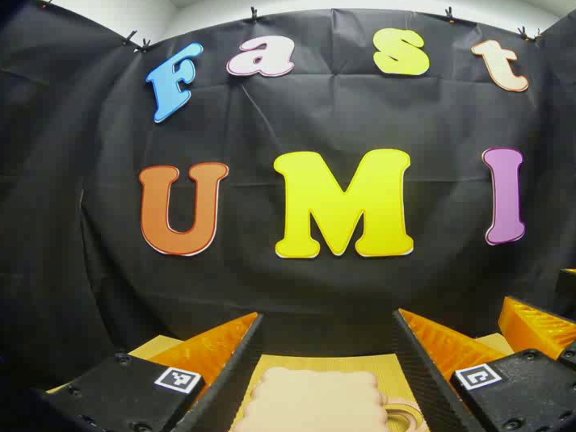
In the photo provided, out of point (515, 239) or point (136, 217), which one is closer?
point (515, 239)

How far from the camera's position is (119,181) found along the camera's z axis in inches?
26.99

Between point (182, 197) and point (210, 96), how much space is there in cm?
34.4

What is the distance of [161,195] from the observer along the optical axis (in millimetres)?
675

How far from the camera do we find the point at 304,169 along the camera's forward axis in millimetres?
583

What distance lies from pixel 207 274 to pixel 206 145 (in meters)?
0.39

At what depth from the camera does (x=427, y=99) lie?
54.7 cm

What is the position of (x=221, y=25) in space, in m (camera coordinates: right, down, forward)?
(-0.304, -0.815, 0.703)

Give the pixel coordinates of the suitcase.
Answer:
[313, 421]

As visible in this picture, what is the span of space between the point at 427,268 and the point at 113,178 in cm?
94.7

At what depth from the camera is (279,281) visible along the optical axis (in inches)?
23.21

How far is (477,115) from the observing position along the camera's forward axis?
1.682 feet

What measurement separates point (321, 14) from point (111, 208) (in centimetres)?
99.8

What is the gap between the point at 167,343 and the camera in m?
0.61

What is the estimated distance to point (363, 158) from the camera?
56.3 cm

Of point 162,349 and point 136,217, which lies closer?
point 162,349

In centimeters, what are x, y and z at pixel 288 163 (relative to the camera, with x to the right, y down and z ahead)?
(-0.2, -13.9, 59.2)
